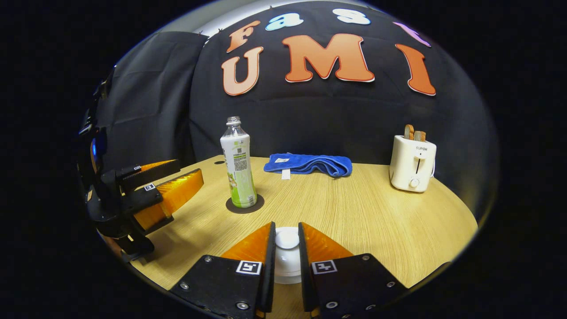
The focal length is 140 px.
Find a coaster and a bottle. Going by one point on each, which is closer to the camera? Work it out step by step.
Coaster: at (241, 211), depth ≈ 29.2 cm
Bottle: at (235, 140), depth ≈ 24.6 cm
Compare the depths: 24.6 < 29.2
Closer: bottle
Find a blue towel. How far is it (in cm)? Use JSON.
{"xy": [335, 165], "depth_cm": 46.4}
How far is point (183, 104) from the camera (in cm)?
69.8
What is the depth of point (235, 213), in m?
0.280
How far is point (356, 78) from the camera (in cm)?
40.0
